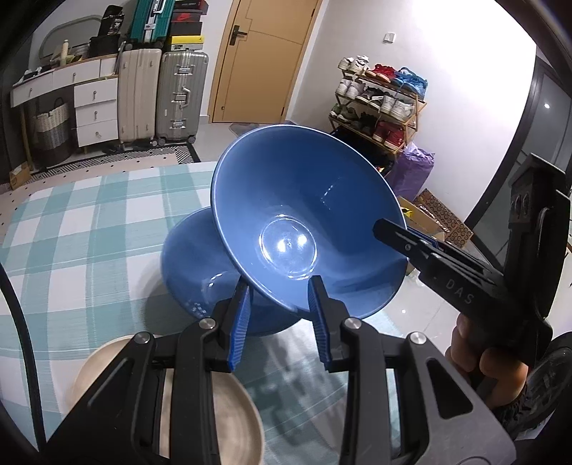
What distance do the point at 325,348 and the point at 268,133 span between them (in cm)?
16.8

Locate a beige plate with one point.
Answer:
(229, 422)

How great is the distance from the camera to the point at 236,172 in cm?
16.3

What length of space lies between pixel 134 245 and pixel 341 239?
14.67 inches

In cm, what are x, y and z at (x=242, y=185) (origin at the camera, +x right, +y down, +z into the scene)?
(-2.9, -3.1, 17.3)

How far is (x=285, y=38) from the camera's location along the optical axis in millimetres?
1924

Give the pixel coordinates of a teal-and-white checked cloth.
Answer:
[82,229]

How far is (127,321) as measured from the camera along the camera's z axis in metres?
0.253

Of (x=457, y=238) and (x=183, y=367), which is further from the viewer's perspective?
(x=457, y=238)

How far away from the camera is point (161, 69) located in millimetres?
1208

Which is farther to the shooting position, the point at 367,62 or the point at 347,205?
the point at 367,62

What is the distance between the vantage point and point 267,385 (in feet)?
0.829

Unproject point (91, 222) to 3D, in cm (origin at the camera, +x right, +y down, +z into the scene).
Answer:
(-41.6, -0.4, 35.5)

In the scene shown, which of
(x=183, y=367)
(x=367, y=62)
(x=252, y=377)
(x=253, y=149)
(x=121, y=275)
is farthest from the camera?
(x=367, y=62)

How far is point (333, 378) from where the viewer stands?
276 mm

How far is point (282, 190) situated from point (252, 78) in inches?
101.34

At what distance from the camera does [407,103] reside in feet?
4.422

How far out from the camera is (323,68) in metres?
2.144

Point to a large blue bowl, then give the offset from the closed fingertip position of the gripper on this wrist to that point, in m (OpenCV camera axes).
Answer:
(303, 229), offset (0.024, -0.030, 0.085)

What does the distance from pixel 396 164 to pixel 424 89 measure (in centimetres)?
74.2
